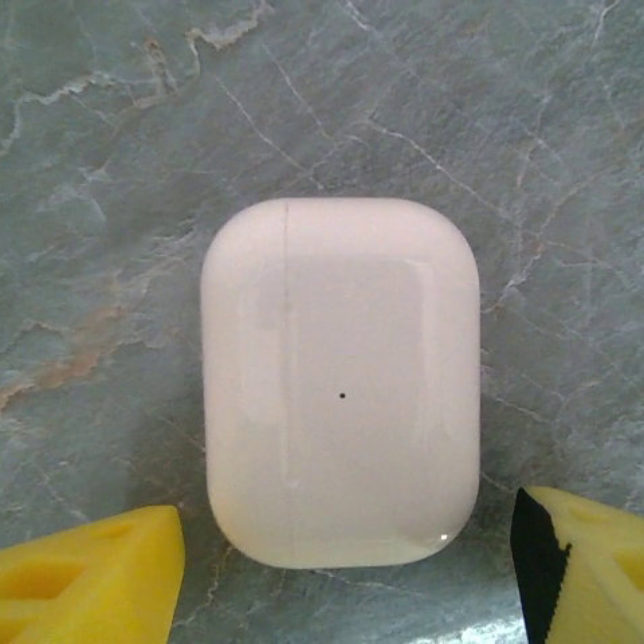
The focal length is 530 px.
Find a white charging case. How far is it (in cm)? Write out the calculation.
Location: (340, 302)
Endpoints: (340, 199), (340, 566)
Apparent size = 566 − 199 = 367 px
True size ≈ 5.9 cm
Depth = focal length × true size ÷ apparent size = 530 × 5.9 ÷ 367 = 8.5 cm
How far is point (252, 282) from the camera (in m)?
0.08
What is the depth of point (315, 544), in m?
0.08
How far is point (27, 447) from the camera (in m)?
0.10
